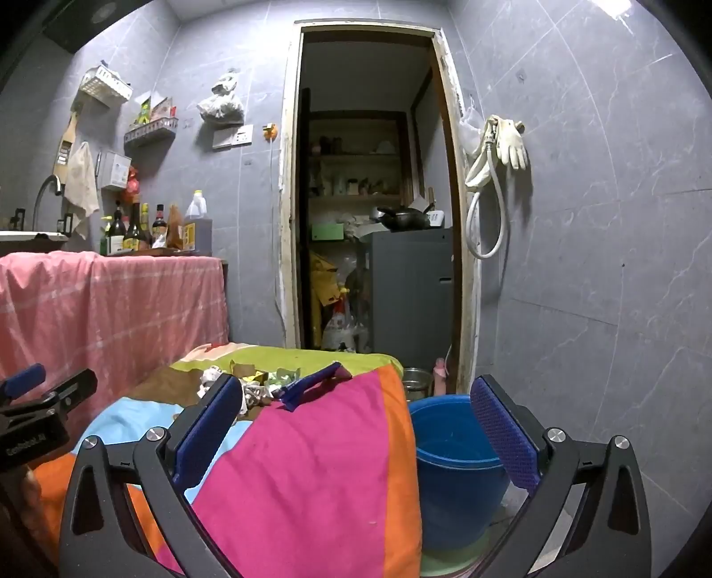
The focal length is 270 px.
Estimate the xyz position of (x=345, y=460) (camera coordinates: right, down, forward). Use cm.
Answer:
(-0.8, 17.5, 25.4)

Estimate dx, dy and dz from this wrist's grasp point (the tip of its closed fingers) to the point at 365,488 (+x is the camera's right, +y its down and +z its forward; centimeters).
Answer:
(1.0, 15.0, 8.9)

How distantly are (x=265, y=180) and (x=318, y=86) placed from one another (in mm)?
1364

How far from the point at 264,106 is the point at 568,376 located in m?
1.42

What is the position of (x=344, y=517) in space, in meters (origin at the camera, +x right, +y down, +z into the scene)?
(-0.008, 0.196, 0.184)

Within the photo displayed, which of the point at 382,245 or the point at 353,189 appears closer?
the point at 382,245

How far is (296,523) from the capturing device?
169 mm

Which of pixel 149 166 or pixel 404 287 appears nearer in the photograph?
pixel 149 166

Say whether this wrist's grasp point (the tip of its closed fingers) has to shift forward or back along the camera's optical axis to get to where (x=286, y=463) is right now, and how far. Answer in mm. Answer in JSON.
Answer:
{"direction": "forward", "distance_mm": 113}

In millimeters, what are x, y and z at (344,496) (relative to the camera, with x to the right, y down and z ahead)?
(-8, 189, 207)

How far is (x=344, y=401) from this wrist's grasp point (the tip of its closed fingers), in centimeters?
26.9

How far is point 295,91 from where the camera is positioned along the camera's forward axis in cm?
88.1

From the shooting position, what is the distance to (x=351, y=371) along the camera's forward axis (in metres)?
0.46

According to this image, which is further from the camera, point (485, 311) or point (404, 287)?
point (404, 287)

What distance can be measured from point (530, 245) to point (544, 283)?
145mm

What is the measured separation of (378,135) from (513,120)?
1.64 m

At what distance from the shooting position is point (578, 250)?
1.778ft

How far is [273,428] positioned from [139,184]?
1213 millimetres

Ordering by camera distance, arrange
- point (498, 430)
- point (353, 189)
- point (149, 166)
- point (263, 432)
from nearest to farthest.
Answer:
point (498, 430)
point (263, 432)
point (149, 166)
point (353, 189)

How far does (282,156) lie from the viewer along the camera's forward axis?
2.990ft

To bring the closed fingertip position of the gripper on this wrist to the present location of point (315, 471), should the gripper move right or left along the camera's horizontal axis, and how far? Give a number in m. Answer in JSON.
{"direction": "left", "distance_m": 0.040}

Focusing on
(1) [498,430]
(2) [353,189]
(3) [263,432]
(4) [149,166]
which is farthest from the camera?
(2) [353,189]

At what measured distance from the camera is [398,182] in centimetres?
216.8

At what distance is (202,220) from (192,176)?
0.30 metres

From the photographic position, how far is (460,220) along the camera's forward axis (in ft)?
3.34

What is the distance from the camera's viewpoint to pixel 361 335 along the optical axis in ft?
5.81

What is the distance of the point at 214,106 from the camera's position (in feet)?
2.52
